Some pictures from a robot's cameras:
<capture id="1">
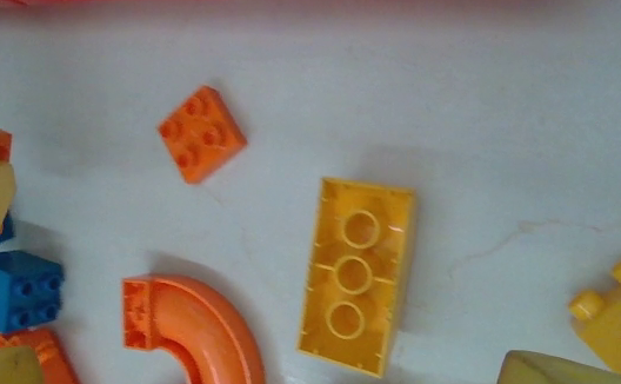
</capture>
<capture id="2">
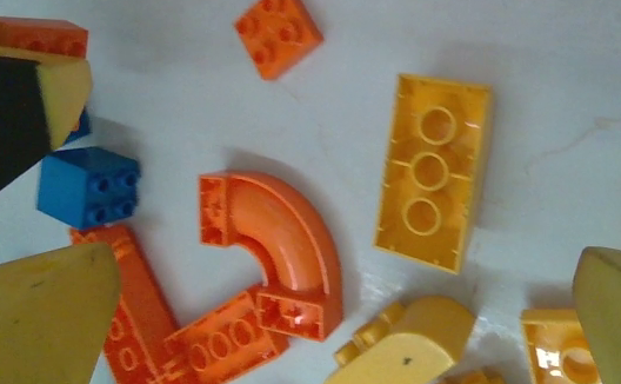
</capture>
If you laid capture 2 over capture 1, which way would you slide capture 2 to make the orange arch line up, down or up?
down
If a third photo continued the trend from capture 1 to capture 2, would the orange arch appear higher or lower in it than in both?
higher
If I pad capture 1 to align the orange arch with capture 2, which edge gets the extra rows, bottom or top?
bottom
